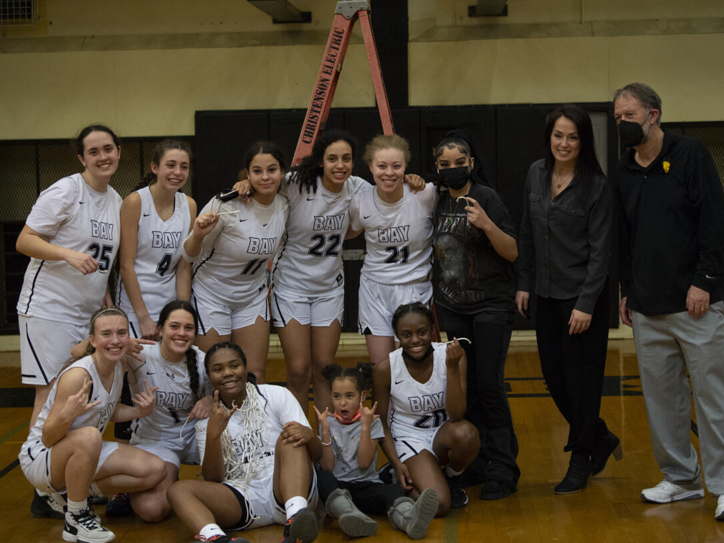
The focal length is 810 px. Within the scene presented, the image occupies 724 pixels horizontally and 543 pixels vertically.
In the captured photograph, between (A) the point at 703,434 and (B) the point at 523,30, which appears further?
(B) the point at 523,30

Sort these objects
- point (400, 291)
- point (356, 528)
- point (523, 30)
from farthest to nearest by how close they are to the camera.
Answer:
point (523, 30)
point (400, 291)
point (356, 528)

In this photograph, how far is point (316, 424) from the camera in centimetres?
516

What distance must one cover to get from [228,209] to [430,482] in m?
1.63

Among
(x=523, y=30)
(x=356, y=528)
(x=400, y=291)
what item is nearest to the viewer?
(x=356, y=528)

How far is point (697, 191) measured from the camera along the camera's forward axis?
3.43 meters

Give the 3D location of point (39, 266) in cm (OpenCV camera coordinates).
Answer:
(-151, -2, 382)

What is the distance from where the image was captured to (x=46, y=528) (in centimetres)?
367

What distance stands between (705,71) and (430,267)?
17.5 feet

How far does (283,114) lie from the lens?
26.9ft

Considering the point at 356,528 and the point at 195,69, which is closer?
the point at 356,528

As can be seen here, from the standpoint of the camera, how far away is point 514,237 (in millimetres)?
3853

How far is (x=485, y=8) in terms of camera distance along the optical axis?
794 cm

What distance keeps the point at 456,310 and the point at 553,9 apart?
5301 mm

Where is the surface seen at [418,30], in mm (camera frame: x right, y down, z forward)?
(574, -2463, 8225)

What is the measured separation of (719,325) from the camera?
3.41m

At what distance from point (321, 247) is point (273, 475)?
4.03 ft

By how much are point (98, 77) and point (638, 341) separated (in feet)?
21.9

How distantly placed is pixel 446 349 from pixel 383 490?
2.27 ft

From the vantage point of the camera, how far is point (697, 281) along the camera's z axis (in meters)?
3.38

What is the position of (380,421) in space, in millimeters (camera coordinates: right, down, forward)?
(88, 696, 3739)

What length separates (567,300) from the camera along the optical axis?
3774 millimetres
